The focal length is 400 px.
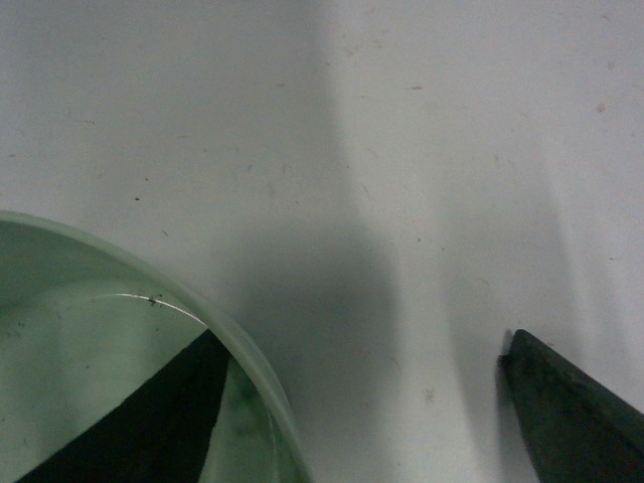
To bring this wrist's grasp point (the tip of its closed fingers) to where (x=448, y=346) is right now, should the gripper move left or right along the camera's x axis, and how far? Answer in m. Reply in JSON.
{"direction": "right", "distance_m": 0.022}

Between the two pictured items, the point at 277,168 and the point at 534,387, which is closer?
the point at 534,387

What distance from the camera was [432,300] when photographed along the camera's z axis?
0.104 meters

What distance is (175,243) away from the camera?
0.358 feet

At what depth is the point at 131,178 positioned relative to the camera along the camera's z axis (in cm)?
11.3

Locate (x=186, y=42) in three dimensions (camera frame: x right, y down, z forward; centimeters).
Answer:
(-4.1, -6.1, 11.7)

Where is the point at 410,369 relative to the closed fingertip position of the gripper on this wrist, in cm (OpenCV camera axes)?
(1.2, 0.8, 0.1)

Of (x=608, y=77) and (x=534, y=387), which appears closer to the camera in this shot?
(x=534, y=387)

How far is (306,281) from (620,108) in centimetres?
9.7

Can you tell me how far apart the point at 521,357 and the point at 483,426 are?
0.89 inches

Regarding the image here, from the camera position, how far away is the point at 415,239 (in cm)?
10.6

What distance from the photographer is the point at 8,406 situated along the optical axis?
105mm

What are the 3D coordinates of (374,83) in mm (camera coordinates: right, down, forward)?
(13, -47, 112)

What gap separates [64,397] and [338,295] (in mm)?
78

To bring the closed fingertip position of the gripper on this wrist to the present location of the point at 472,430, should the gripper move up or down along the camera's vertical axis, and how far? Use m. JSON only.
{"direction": "down", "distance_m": 0.023}

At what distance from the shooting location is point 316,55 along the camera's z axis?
0.114 m

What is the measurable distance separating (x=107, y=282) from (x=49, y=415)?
1.50 inches

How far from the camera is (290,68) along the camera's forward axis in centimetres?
11.4

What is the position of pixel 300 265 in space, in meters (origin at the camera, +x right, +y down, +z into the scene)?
(-0.008, 0.004, 0.108)

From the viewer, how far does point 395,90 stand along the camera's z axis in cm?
11.1

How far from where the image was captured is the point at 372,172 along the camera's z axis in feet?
0.356

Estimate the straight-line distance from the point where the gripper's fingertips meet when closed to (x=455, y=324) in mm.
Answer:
24

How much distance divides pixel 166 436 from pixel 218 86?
0.300 feet

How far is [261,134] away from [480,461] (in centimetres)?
10.3

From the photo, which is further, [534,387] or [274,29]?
[274,29]
